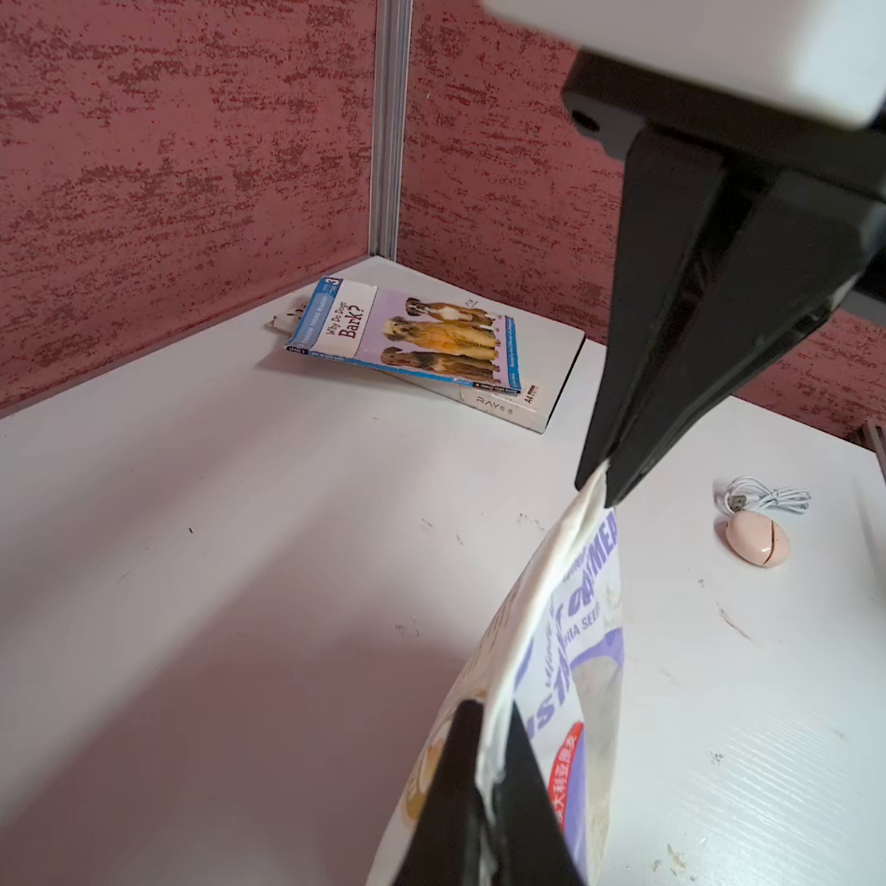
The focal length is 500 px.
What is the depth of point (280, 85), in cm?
53.7
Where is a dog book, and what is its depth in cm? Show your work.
Pixel: (366, 324)
Endpoints: (303, 311), (517, 357)
Span in the image = sqrt((517 - 303)^2 + (357 - 311)^2) = 219 px
Real span ≈ 22.8 cm
Depth = focal length * real span / span in the image = 500 * 22.8 / 219 = 52.1 cm
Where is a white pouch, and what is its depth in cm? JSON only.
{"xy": [568, 662], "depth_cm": 14.3}
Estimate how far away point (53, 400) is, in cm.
40.0
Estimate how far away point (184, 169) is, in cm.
47.6
